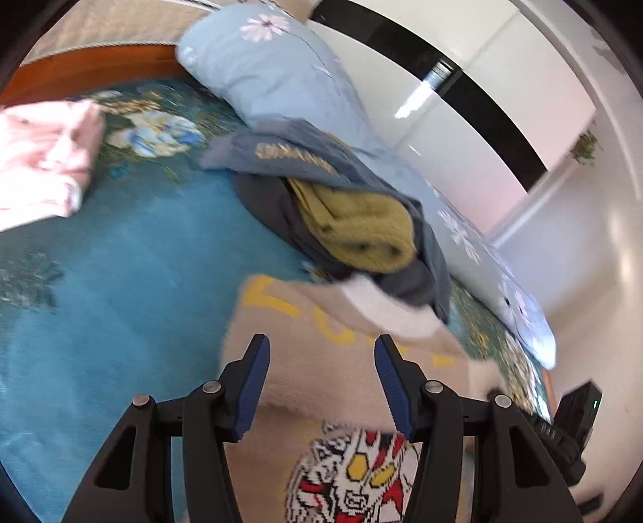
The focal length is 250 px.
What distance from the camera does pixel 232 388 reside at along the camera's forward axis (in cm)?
7.3

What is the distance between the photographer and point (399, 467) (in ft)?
0.57

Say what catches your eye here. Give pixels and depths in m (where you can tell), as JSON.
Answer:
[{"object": "beige fuzzy sweater", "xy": [334, 374], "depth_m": 0.189}, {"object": "long light-blue floral pillow", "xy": [281, 81], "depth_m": 0.470}, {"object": "teal bedspread", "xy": [121, 282], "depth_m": 0.167}, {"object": "folded pink garment", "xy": [44, 161]}]

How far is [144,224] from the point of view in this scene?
0.21 m

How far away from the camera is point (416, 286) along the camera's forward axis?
0.32 m

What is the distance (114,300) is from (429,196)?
2.990ft

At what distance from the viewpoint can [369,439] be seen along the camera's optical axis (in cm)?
17.8

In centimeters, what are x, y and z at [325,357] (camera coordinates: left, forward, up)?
(-0.4, 19.6, -6.6)

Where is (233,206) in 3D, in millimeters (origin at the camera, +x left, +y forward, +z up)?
(118, 312, 96)

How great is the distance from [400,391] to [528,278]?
10.674 feet

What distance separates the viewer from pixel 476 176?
141.2cm

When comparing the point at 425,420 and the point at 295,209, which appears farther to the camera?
the point at 295,209

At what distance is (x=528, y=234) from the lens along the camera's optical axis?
2249 millimetres

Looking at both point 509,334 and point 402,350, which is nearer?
point 402,350

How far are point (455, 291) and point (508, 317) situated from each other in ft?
0.95

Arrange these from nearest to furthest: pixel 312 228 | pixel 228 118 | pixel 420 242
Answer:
pixel 312 228 → pixel 420 242 → pixel 228 118

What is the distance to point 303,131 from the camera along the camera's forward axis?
0.34 metres

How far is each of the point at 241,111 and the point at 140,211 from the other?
1.413ft
